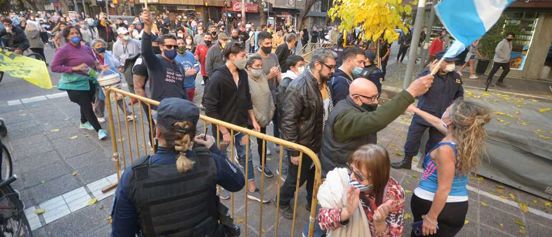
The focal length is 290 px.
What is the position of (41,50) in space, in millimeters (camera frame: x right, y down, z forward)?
(-9079, -2637, 11047)

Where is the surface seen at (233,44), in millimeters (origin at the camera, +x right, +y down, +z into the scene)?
(-520, -893, 3465)

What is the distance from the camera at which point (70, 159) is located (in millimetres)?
4418

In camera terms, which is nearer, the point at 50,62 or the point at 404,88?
the point at 404,88

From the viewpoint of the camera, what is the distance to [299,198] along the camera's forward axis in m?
3.72

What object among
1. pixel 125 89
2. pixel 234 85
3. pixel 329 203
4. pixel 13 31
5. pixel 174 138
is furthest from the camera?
pixel 13 31

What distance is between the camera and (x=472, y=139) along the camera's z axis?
2.00 metres

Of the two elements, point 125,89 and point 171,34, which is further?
point 125,89

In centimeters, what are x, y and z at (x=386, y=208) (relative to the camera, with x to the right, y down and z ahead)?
(65, 53, 168)

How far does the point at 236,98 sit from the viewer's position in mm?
3488

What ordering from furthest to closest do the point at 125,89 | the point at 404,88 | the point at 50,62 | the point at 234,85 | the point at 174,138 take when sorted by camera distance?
the point at 50,62 > the point at 125,89 > the point at 404,88 > the point at 234,85 > the point at 174,138

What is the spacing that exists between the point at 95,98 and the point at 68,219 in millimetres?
3365

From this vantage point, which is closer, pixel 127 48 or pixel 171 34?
pixel 171 34

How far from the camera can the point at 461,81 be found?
413cm

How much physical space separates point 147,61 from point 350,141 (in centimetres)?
274

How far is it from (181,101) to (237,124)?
2.03 meters

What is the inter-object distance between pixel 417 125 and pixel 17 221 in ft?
16.0

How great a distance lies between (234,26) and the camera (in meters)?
32.9

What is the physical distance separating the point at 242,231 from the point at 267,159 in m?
1.63

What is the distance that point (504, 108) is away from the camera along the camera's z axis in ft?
16.6

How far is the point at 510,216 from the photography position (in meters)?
3.45

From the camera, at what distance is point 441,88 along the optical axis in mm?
4066

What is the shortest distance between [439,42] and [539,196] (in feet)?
30.1
